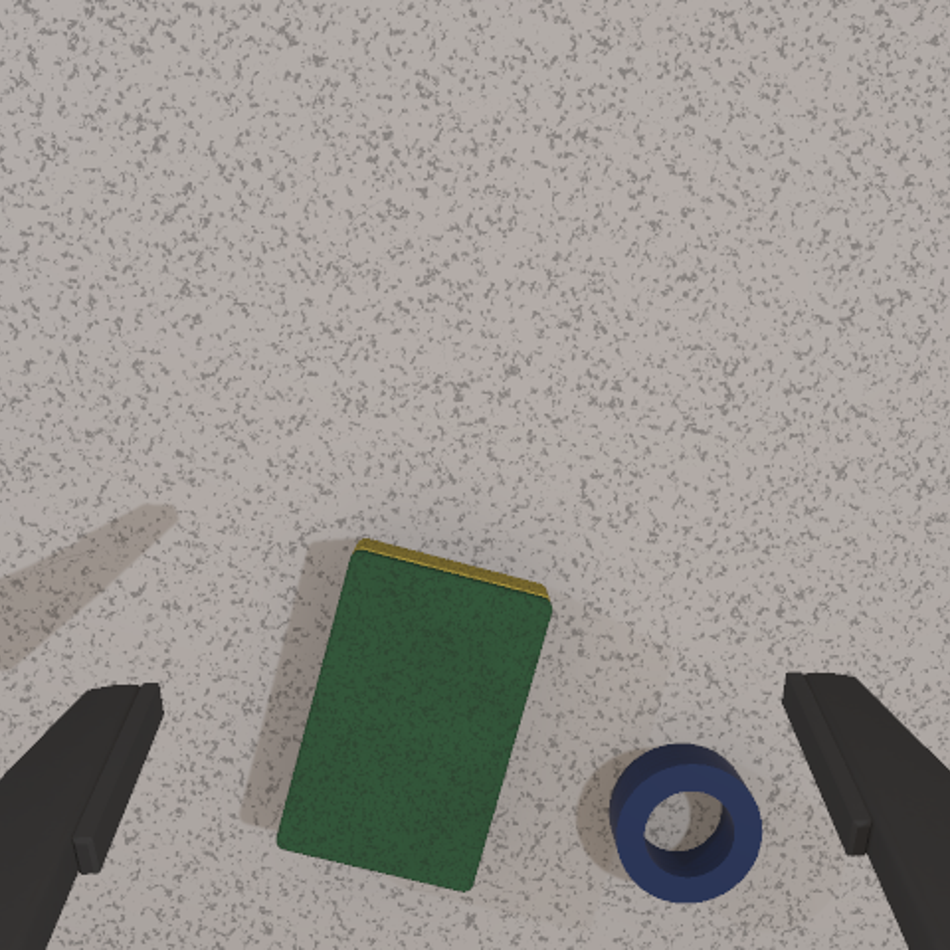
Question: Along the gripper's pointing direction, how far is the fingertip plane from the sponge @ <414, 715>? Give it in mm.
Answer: 159 millimeters

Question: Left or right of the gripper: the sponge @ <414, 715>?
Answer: left

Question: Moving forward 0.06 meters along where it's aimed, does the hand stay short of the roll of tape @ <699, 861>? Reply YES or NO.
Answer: YES

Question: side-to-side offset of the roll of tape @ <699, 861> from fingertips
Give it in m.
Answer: 0.079 meters right

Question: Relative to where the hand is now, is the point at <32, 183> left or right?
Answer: left

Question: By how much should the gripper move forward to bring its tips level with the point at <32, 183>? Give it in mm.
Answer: 238 millimeters

